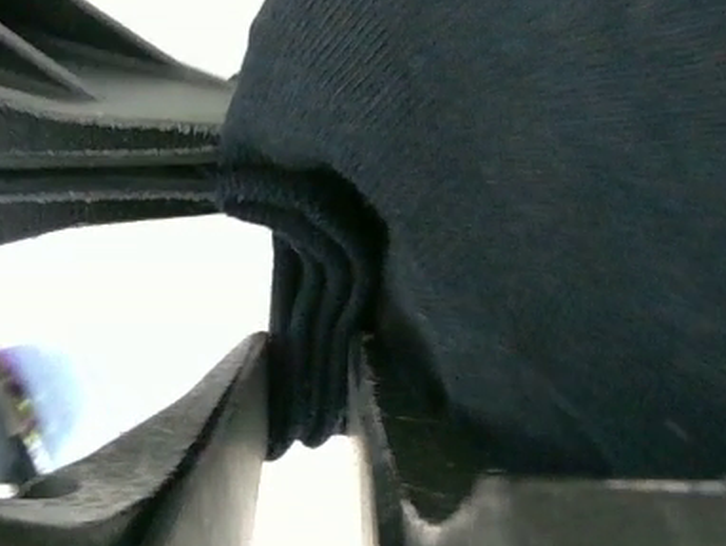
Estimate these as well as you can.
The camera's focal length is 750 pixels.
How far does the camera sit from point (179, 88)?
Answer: 13.6cm
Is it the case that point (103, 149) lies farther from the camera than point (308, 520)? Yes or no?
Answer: No
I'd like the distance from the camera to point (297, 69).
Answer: 11.2cm
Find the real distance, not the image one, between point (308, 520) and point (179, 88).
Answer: 14.7cm
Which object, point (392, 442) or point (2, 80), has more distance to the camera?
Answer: Point (2, 80)
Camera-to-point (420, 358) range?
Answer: 12.8cm
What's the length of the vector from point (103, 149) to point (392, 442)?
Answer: 6.5cm
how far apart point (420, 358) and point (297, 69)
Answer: 5.2cm
